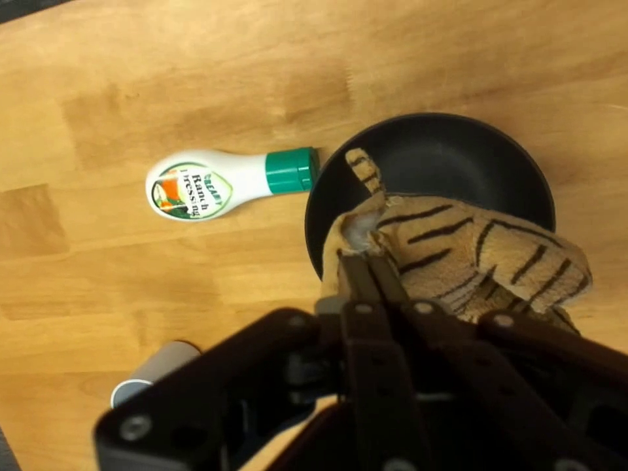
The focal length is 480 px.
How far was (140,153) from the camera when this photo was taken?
1.441 ft

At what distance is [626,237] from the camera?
0.39m

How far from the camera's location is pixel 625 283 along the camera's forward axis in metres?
0.40

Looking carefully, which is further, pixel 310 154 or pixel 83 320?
pixel 83 320

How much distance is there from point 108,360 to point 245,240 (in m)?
0.24

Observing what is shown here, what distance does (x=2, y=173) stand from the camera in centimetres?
47.7

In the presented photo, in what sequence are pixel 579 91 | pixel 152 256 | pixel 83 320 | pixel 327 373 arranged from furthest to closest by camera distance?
1. pixel 83 320
2. pixel 152 256
3. pixel 579 91
4. pixel 327 373

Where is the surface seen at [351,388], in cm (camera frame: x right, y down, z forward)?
(0.7, 2.9, 9.0)

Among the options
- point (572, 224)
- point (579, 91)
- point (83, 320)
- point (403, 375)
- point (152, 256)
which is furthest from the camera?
point (83, 320)

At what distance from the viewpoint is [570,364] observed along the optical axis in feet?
0.36

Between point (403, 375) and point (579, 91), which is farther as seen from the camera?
point (579, 91)

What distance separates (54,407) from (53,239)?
0.810ft

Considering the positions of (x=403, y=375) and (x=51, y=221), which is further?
(x=51, y=221)

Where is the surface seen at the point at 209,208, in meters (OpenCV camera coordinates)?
(-0.089, -0.023, 0.405)

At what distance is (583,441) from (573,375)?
0.111 feet

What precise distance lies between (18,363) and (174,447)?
0.62 metres

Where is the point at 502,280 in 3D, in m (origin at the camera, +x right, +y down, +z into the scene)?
(0.070, 0.017, 0.185)

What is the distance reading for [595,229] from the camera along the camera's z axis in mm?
392

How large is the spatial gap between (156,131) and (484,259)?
334 millimetres

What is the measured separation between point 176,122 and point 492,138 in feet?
0.85

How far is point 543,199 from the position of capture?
331 millimetres

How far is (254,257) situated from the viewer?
45.8 centimetres

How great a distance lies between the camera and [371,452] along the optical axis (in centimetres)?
7.2
